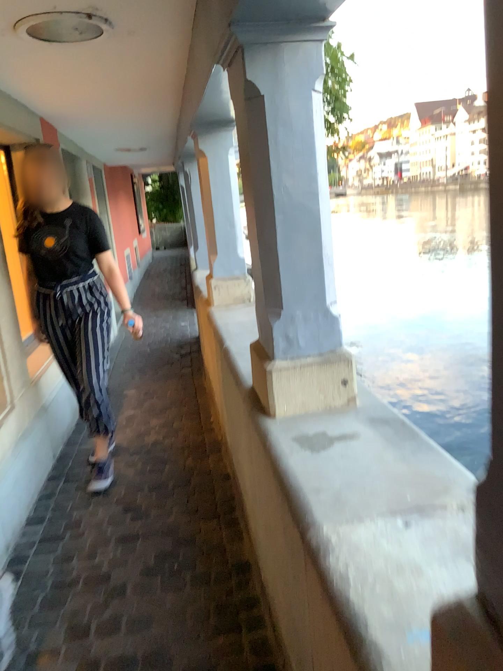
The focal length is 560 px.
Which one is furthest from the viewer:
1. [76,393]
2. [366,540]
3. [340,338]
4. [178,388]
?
[178,388]

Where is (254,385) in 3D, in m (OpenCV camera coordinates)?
(0.01, 0.20, 1.97)

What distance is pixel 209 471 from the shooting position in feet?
9.74

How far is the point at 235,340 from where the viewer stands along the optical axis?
2.66 meters

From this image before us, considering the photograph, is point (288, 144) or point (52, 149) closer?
point (288, 144)

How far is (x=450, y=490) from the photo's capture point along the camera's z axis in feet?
4.10

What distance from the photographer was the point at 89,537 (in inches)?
95.0

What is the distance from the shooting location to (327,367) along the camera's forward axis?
1716 mm

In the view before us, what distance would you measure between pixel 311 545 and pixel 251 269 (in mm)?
931

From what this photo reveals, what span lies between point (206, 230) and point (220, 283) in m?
0.35

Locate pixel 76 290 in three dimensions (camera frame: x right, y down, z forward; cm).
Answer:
(-88, -19, 283)

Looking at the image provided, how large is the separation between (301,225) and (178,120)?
122 inches

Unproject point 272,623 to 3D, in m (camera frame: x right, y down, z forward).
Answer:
(0.07, 0.94, 1.77)

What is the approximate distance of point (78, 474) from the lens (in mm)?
3006

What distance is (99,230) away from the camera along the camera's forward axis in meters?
2.89

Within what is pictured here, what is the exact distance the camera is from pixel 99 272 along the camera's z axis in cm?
294

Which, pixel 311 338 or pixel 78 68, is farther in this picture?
pixel 78 68

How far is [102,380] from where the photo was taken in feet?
9.47

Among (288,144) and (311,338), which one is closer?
(288,144)

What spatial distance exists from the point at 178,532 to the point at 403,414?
1.24 metres

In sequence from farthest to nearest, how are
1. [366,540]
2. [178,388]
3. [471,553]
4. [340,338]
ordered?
[178,388]
[340,338]
[366,540]
[471,553]

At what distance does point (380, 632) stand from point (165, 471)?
2253mm

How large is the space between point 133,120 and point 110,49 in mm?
1702
